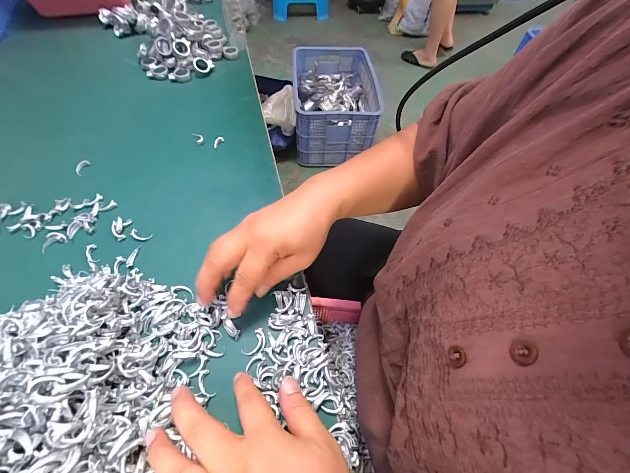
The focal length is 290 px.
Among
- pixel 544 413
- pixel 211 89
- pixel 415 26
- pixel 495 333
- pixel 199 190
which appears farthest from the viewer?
pixel 415 26

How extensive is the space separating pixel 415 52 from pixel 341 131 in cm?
111.0

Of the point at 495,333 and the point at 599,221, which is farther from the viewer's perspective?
the point at 495,333

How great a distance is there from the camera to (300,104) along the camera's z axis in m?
1.41

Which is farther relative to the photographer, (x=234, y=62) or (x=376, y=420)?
(x=234, y=62)

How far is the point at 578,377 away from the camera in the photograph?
137mm

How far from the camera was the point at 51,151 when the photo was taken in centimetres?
38.0

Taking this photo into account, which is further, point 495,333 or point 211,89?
point 211,89

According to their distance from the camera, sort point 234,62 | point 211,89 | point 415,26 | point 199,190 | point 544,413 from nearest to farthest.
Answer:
1. point 544,413
2. point 199,190
3. point 211,89
4. point 234,62
5. point 415,26

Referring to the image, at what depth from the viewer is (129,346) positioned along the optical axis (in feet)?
0.83

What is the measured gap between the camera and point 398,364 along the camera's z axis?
0.885ft

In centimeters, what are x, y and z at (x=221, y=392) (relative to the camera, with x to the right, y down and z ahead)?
(-7.8, 13.0, 24.4)

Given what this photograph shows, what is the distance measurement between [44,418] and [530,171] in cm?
34.7

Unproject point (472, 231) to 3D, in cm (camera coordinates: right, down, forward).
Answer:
(10.6, -0.4, 19.7)

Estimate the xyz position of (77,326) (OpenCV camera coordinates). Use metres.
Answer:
(-0.185, 0.070, 0.228)

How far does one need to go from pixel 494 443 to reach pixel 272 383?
0.16m

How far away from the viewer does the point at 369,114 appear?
3.787 feet

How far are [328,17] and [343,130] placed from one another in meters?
1.52

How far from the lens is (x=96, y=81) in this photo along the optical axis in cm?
45.3

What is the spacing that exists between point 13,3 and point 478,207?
33.26 inches

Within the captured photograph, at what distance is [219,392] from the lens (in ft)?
0.80

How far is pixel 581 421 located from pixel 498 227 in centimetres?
10.3

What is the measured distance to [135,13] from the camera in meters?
0.52
